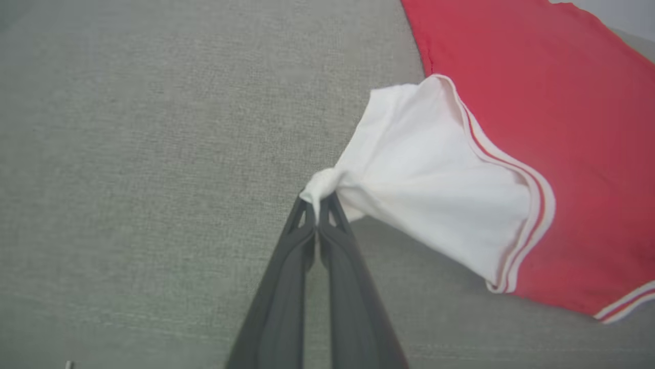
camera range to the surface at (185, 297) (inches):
5
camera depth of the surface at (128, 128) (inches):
7
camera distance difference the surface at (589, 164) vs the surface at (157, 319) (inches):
2
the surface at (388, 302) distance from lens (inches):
6
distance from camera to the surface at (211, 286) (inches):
5
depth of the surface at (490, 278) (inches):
6
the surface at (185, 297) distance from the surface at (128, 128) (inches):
5
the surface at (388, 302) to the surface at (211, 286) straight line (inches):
4
